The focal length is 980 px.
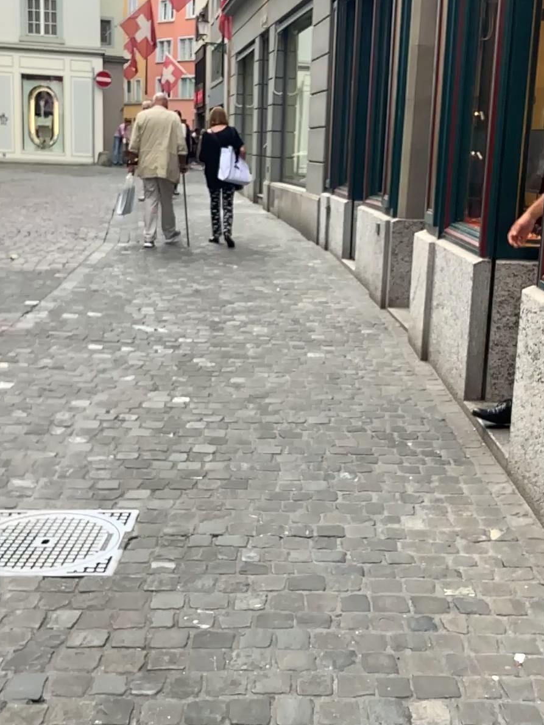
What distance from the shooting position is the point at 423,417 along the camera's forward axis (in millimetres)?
4590

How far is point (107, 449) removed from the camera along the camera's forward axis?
407cm

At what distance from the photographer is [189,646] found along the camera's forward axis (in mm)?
2546

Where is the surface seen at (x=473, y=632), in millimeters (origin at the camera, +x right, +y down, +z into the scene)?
(539, 722, 2620)

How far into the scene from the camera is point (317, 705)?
2290 millimetres

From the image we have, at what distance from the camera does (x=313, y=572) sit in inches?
117

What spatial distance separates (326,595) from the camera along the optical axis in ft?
9.24

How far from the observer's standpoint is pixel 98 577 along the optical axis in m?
2.93

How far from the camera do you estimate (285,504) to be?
351 cm

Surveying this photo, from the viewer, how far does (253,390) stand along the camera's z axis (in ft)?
16.3
